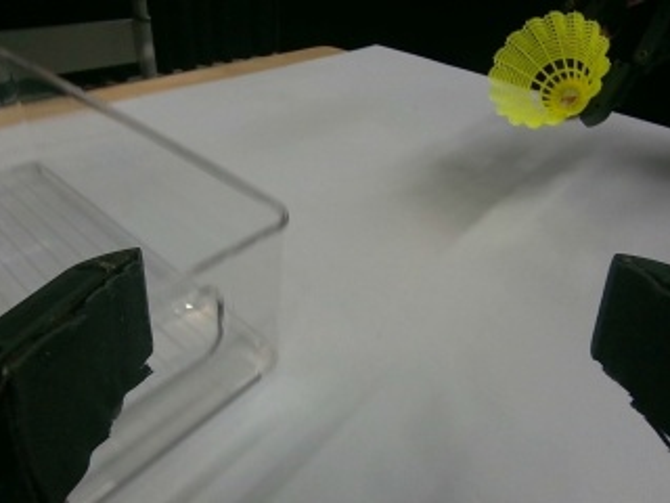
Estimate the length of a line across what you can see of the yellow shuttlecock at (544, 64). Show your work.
Actual span: about 5.7 cm
Endpoints: (509, 36), (587, 99)
Span in the image = sqrt((587 - 509)^2 + (99 - 36)^2) = 100 px
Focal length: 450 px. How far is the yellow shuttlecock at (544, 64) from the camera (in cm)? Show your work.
Depth = focal length * actual span / span in the image = 450 * 5.7 / 100 = 25.6 cm
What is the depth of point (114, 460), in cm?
15.5
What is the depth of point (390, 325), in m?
0.226
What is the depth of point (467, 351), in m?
0.219
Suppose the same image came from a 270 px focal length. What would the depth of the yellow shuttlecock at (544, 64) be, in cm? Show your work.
Depth = focal length * actual span / span in the image = 270 * 5.7 / 100 = 15.4 cm
